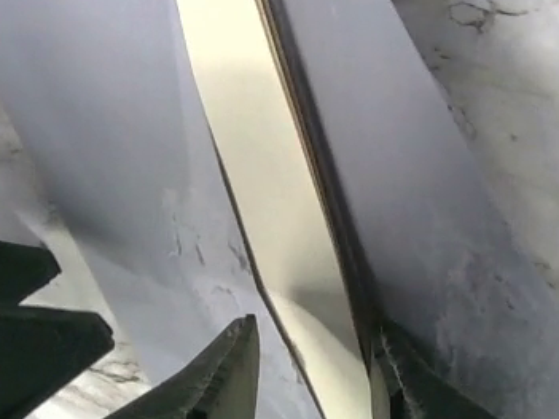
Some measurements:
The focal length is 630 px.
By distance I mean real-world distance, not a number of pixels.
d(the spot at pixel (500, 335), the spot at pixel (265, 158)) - 2.5 inches
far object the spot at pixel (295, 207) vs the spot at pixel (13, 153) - the spot at pixel (13, 153)
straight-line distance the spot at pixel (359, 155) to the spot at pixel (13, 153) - 5.1 inches
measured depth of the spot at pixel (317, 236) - 5.5 inches
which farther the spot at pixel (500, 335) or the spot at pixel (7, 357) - the spot at pixel (7, 357)
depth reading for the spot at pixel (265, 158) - 5.6 inches
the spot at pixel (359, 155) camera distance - 5.0 inches
